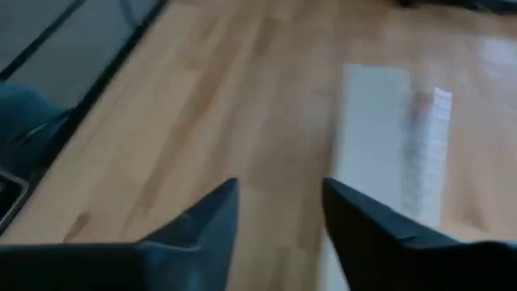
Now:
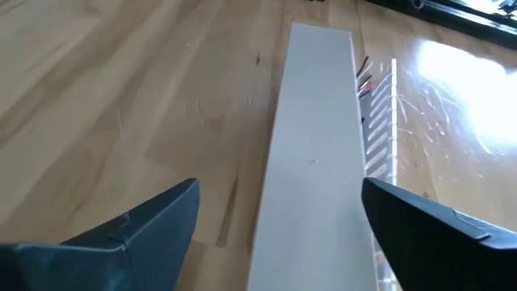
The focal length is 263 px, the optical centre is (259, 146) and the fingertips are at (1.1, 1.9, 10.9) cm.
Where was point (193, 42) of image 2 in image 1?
[267, 81]
